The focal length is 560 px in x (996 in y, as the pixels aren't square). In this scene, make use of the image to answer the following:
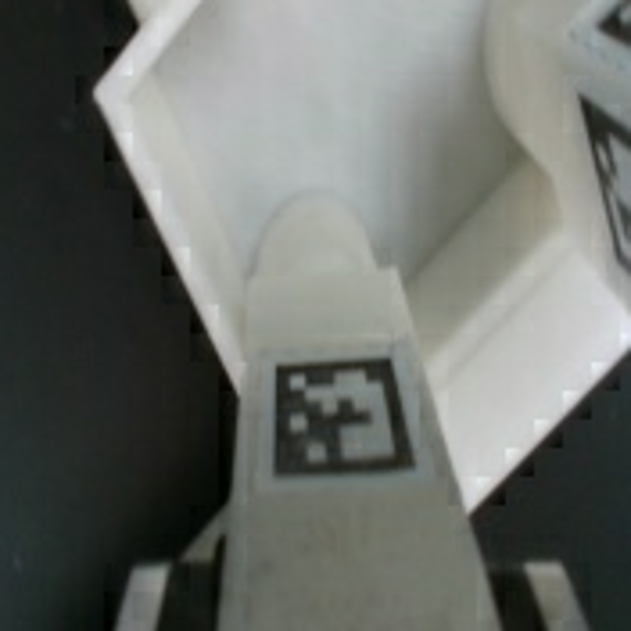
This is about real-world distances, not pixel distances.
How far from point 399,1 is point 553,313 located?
0.05 meters

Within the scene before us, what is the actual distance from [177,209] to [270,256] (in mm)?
27

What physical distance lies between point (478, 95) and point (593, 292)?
0.04m

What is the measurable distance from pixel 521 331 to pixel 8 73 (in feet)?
0.40

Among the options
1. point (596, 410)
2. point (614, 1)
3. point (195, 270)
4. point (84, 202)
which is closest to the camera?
point (614, 1)

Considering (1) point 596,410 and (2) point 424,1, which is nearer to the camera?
(2) point 424,1

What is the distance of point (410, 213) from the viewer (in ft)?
0.48

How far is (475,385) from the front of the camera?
0.13 metres

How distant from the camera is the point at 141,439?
0.16 meters

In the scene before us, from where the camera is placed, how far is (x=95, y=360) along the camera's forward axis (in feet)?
0.49

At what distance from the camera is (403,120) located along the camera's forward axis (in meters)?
0.14

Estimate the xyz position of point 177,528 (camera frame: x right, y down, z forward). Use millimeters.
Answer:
(-40, 35, 164)

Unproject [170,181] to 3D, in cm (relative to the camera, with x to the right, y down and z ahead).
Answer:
(-3.1, -1.6, 11.9)

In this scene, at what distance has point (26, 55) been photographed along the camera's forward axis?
13.2 centimetres

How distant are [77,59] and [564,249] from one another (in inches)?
4.45

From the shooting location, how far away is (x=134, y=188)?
141 millimetres

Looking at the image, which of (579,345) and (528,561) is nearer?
(579,345)

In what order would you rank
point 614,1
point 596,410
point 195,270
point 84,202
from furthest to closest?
point 596,410
point 84,202
point 195,270
point 614,1

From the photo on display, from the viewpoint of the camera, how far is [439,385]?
12.8 centimetres

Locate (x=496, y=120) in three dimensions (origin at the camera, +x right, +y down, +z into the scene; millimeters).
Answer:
(45, -28, 142)

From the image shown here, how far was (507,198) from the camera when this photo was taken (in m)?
0.14

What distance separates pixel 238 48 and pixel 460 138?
0.185 ft

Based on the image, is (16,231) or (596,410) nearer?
(16,231)
